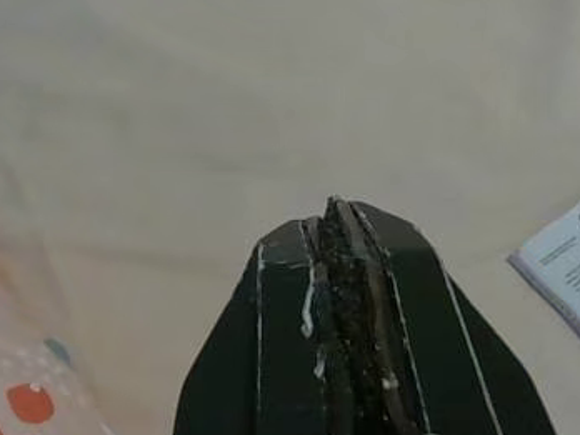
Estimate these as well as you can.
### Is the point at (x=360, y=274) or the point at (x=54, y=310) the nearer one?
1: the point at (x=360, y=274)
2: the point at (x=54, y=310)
1

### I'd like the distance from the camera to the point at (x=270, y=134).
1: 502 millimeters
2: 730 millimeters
1

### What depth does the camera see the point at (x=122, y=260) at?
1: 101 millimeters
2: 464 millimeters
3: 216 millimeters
2

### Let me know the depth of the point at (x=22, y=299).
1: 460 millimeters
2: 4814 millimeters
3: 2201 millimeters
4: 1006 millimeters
1

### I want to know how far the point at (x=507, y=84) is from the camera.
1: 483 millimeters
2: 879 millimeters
1

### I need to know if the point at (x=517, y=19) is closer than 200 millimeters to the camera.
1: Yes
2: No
2

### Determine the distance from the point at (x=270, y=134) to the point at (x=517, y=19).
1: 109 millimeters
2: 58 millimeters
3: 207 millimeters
3

